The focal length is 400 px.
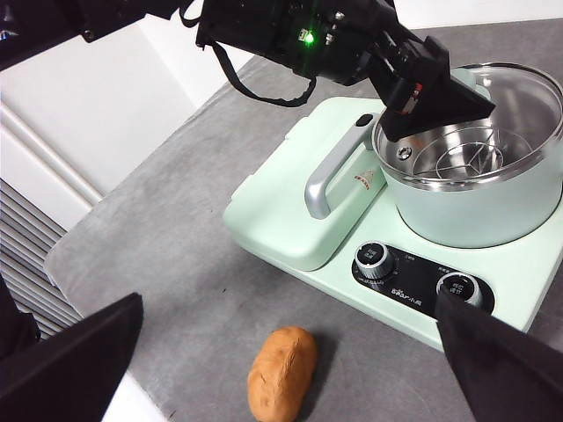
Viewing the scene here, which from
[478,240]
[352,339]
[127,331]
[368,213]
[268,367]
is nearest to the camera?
[127,331]

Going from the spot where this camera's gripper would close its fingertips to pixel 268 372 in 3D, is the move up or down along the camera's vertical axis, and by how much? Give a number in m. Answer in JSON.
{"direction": "down", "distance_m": 0.125}

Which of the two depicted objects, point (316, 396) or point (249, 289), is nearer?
point (316, 396)

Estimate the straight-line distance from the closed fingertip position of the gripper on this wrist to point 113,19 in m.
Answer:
0.247

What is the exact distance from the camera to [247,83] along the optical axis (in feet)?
3.199

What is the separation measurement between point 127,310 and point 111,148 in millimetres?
1404

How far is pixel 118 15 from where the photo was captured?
0.270m

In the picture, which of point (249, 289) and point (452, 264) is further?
point (249, 289)

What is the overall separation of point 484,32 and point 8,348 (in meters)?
0.792

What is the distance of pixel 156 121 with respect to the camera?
1432mm

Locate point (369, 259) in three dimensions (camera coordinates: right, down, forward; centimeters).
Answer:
(7.7, 4.8, 38.1)

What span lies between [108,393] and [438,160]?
33.9 centimetres

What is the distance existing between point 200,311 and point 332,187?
0.845 ft

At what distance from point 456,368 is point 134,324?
9.3cm

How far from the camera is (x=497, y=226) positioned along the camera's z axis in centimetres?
33.9

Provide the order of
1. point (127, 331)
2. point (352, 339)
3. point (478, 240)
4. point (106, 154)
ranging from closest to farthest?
point (127, 331) → point (478, 240) → point (352, 339) → point (106, 154)

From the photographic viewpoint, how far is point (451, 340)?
0.110m

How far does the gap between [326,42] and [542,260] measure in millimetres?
249

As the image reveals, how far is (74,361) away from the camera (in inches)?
3.54

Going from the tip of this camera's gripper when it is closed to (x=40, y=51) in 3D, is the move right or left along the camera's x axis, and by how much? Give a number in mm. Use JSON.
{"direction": "left", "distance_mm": 164}

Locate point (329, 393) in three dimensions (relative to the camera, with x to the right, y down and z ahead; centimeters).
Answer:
(4.0, 18.1, 39.2)

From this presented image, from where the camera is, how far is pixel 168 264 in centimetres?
63.6

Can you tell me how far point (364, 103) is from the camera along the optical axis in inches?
20.99

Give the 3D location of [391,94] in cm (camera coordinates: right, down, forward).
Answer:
(7.8, -8.8, 30.4)

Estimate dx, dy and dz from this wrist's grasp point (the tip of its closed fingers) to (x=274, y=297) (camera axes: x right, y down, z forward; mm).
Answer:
(-19, 81, 377)

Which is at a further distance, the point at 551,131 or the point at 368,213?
the point at 368,213

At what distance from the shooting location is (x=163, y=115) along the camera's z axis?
4.720ft
